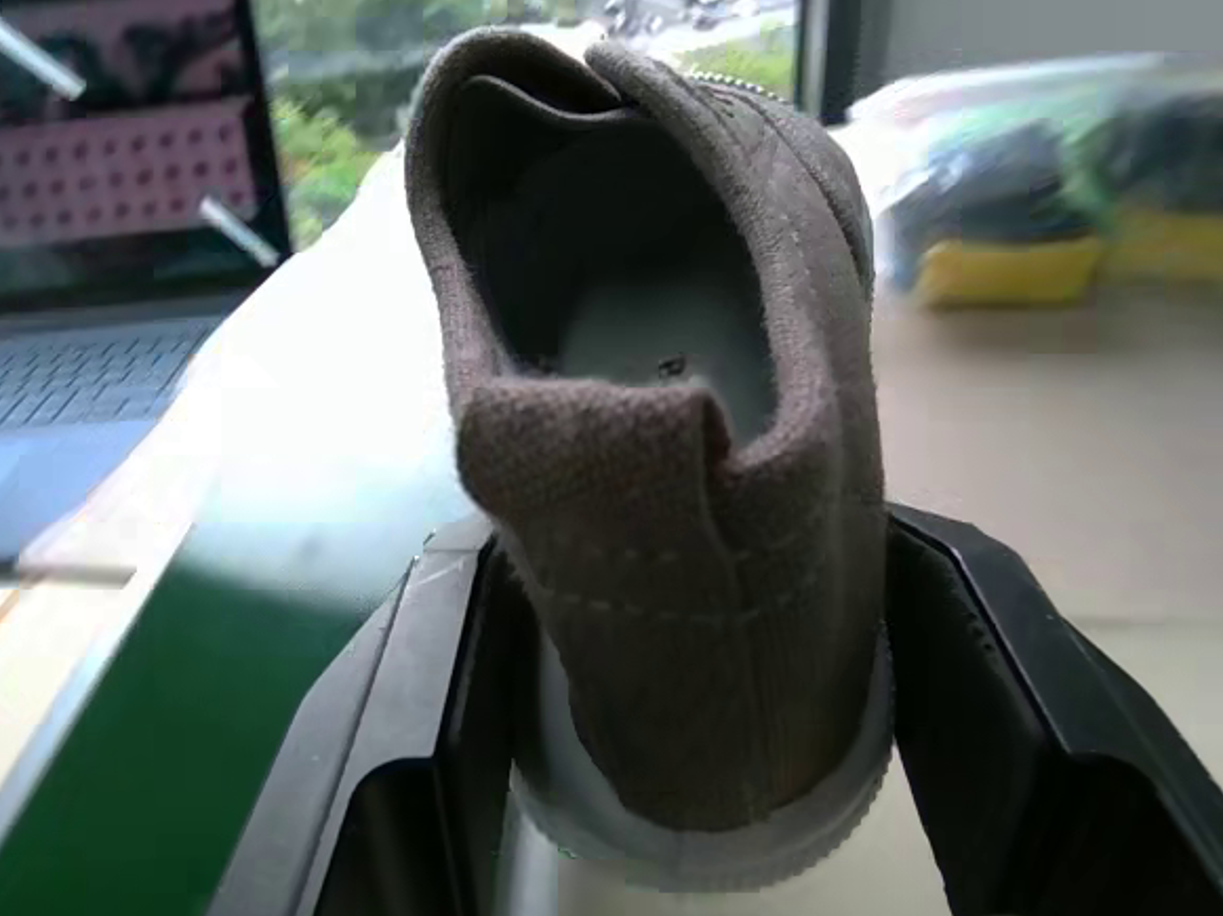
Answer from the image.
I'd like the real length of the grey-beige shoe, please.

0.074 meters

